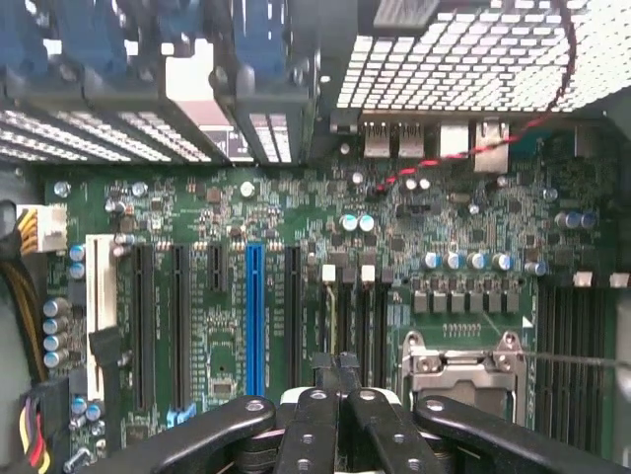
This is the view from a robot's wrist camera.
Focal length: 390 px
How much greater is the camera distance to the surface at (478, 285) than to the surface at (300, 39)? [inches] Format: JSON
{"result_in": 4.5}
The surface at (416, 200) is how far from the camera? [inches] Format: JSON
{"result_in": 8.3}
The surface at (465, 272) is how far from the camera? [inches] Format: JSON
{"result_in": 8.6}
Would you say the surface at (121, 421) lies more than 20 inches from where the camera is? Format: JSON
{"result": false}
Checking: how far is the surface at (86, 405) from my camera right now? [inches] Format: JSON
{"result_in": 8.1}
